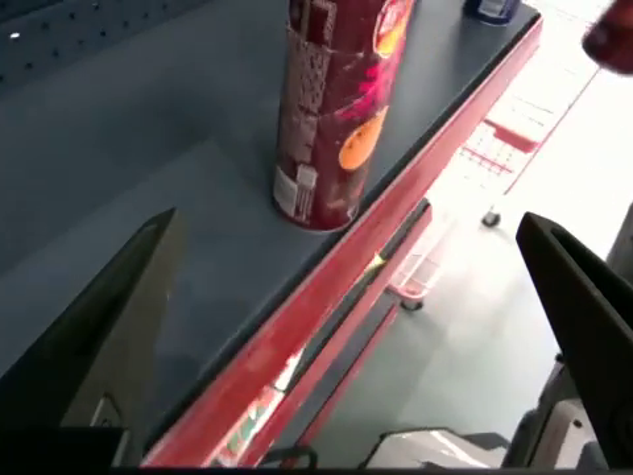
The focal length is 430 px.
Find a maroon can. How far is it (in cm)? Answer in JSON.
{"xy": [346, 33], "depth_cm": 19.6}
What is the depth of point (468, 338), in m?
1.370
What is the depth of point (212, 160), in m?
0.338
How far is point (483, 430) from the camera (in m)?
1.226
